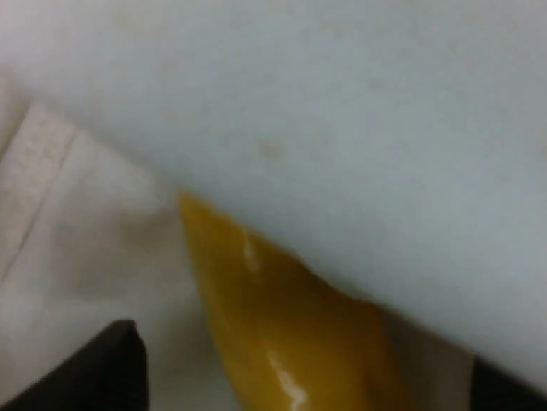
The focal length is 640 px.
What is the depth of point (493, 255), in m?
0.13
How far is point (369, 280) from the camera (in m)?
0.13
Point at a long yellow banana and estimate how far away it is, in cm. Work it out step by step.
Position in the image: (301, 340)
Endpoints: (221, 356), (365, 303)
Apparent span = √((365 - 221)² + (356 - 303)²) = 153 px
Real span ≈ 3.2 cm
Depth = focal length · real span / apparent span = 640 · 3.2 / 153 = 13.4 cm
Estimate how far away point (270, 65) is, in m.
0.13
